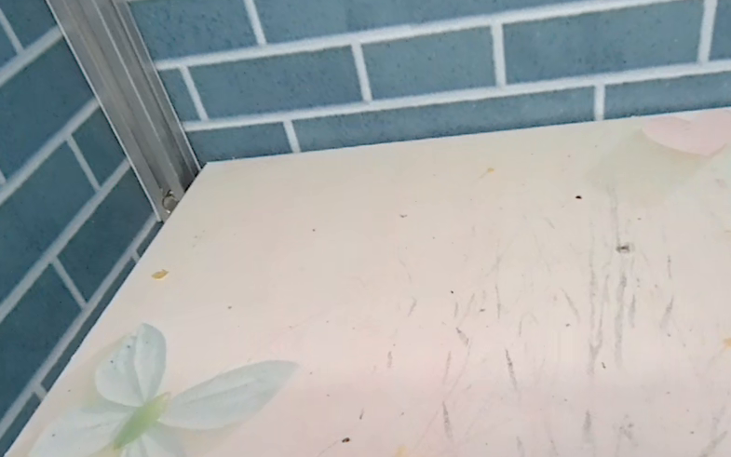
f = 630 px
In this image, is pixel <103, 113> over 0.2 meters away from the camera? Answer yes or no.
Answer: yes
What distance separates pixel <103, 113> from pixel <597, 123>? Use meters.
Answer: approx. 0.334 meters
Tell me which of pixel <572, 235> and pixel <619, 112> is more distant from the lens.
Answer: pixel <619, 112>
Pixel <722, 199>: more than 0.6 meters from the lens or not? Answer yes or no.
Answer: no
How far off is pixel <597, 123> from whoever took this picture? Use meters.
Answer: approx. 0.397 meters
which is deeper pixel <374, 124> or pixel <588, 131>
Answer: pixel <374, 124>
